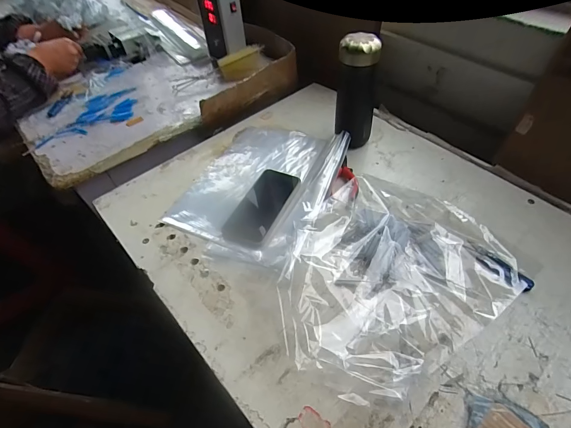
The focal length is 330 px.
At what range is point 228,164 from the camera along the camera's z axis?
675 millimetres

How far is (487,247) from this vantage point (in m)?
0.503

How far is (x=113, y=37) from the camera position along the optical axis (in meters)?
0.963

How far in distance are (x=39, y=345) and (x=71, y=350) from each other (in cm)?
8.0

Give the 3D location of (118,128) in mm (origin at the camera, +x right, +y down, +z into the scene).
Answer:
(-370, -190, 746)

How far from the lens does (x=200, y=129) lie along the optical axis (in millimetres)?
766

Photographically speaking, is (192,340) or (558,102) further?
(558,102)

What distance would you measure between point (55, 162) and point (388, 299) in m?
0.682

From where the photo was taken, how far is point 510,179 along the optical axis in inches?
23.36

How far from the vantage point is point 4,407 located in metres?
0.849

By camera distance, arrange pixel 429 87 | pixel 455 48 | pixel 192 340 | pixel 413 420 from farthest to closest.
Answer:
pixel 429 87
pixel 455 48
pixel 192 340
pixel 413 420

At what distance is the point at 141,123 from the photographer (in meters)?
0.749

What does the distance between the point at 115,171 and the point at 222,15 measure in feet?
1.446

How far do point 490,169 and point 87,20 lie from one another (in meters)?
1.311

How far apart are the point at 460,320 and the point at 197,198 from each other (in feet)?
1.553

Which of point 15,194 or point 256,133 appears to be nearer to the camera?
point 256,133

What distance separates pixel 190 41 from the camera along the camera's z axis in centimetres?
97.8

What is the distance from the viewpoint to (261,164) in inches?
26.15

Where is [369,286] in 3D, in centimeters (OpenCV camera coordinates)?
(12.0, 10.4, 46.4)

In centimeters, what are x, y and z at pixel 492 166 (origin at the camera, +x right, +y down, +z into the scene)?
(39.9, -9.2, 61.7)

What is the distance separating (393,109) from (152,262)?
69.0 cm

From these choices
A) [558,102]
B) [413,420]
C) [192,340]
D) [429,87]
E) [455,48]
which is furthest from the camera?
[429,87]

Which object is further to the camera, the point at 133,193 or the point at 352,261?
the point at 133,193
